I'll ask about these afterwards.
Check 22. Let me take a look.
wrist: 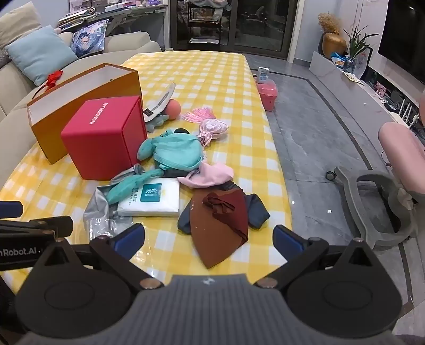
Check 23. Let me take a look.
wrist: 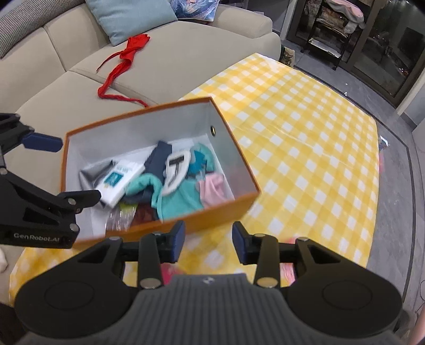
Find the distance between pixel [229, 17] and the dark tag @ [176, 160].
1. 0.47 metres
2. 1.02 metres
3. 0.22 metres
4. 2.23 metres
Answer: 2. 1.02 metres
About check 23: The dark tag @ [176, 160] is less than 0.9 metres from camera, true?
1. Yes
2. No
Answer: 1. Yes
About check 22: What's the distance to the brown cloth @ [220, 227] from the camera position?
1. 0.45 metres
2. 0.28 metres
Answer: 2. 0.28 metres
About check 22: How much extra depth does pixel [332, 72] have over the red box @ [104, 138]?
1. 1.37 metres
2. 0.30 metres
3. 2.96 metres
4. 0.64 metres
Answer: 1. 1.37 metres
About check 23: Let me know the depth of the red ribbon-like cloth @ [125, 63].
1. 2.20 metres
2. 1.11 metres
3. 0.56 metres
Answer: 3. 0.56 metres
